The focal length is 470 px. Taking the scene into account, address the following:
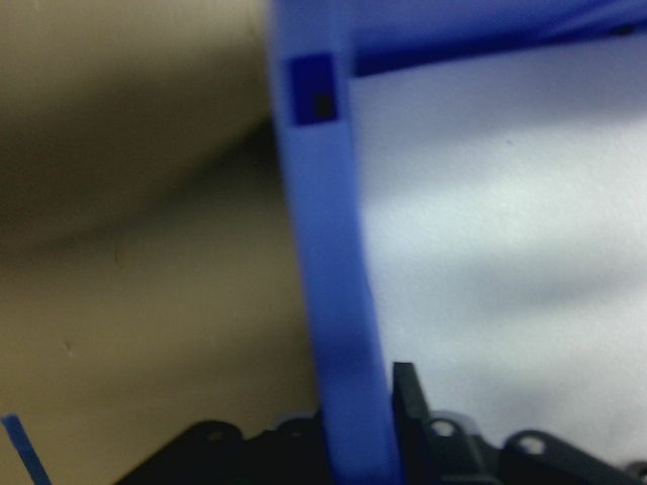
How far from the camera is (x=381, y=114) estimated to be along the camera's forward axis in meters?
0.189

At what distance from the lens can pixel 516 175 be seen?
0.192 meters

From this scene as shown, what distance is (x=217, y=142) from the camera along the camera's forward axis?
20.7 centimetres

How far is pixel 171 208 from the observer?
0.215 m

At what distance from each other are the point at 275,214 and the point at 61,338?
0.124 m

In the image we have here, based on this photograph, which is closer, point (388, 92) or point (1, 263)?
point (388, 92)

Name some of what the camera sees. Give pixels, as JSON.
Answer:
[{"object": "blue wall", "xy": [334, 304]}]

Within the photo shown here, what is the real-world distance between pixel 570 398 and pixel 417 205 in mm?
126

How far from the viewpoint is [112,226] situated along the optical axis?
0.713 feet

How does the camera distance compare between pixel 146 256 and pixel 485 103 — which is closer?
pixel 485 103

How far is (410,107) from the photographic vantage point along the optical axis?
188mm

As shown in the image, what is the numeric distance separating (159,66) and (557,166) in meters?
0.172

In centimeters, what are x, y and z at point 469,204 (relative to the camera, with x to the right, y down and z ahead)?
(5.9, -1.6, 19.6)

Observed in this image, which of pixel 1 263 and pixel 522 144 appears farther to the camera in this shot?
pixel 1 263

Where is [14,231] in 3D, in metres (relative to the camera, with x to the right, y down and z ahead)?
(-0.146, -0.005, 0.218)

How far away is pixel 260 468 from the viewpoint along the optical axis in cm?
10.3

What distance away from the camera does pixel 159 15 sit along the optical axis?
195mm

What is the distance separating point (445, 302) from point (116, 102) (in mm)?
169
